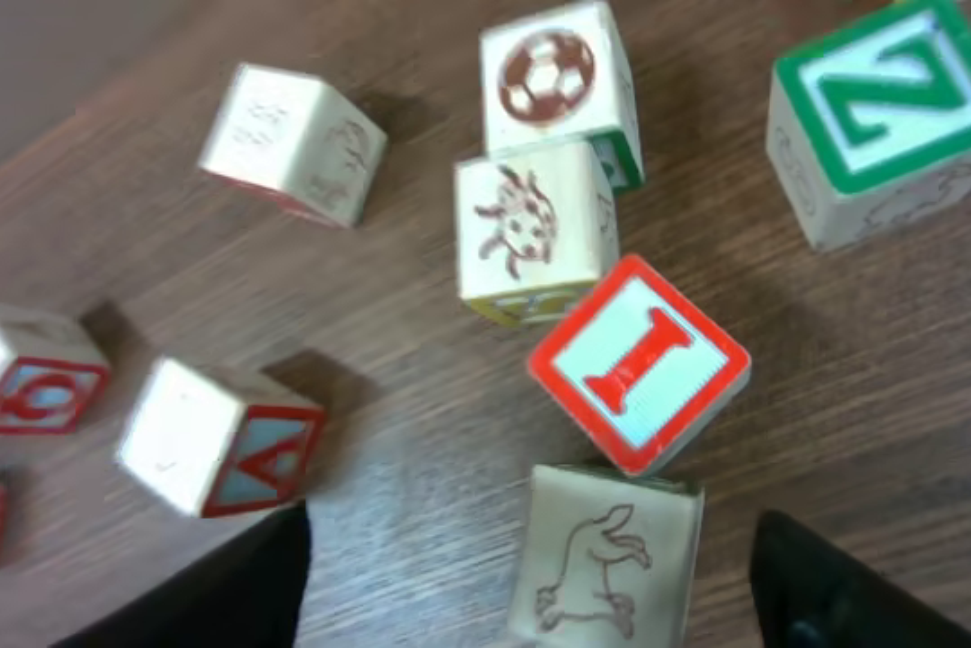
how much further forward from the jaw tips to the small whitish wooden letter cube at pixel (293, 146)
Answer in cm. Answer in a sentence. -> Only counting the approach direction, the small whitish wooden letter cube at pixel (293, 146) is forward of the fingertip plane by 8.7 centimetres.
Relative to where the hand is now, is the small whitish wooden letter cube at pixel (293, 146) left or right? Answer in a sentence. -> For alignment with the small whitish wooden letter cube at pixel (293, 146), the direction of travel is left.
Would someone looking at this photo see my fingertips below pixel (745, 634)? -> No.
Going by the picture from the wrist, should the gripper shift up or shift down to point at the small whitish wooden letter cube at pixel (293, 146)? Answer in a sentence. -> In this camera frame, the fingers aim at the small whitish wooden letter cube at pixel (293, 146) once they move up.
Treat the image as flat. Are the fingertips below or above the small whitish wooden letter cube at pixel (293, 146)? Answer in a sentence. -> In the image, the fingertips are below the small whitish wooden letter cube at pixel (293, 146).
